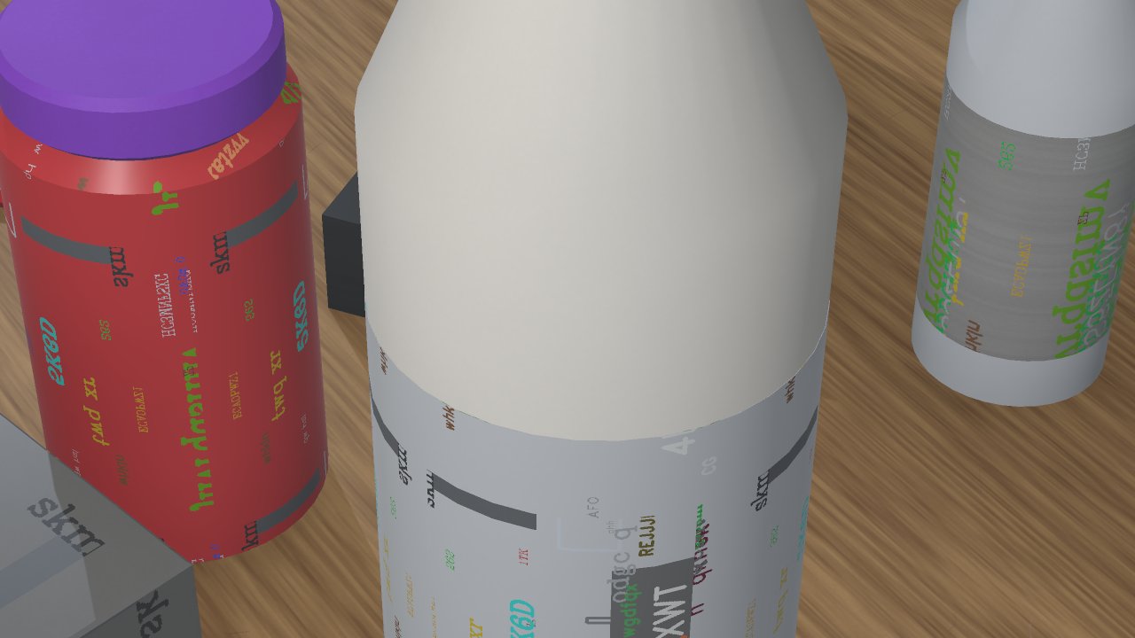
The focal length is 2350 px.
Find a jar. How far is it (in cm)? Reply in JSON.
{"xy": [167, 260], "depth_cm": 48.2}
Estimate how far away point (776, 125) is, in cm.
33.8
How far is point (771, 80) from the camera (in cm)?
33.7
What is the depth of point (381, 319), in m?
0.37
